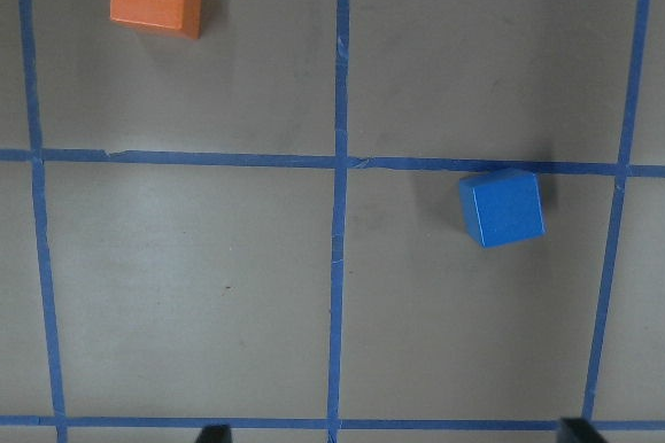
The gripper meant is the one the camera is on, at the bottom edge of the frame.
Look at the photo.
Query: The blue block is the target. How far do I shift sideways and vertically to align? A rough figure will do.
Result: right: 0.10 m / up: 0.06 m
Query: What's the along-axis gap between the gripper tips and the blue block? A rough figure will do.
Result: 0.25 m
